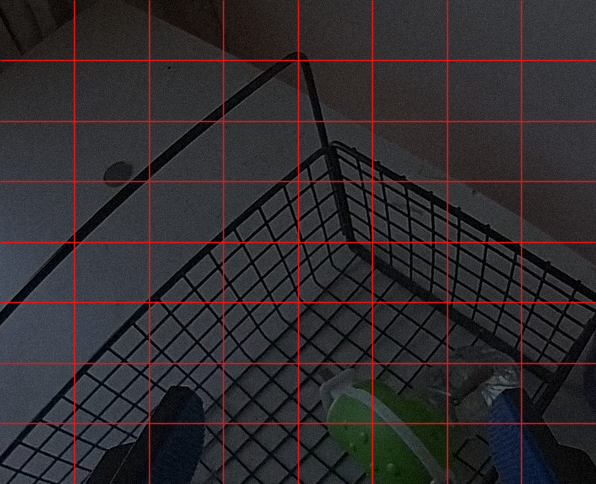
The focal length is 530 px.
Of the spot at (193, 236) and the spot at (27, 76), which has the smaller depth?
the spot at (193, 236)
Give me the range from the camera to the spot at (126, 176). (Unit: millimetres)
around 399 mm
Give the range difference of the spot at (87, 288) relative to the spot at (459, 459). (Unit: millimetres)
around 108 mm
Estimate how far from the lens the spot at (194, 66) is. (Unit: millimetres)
around 458 mm
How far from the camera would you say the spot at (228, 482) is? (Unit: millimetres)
around 262 mm
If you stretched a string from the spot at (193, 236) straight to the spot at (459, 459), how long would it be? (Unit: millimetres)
around 222 mm
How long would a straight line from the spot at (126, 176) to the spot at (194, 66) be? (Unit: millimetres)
around 130 mm
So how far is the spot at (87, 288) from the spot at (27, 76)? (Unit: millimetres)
around 321 mm
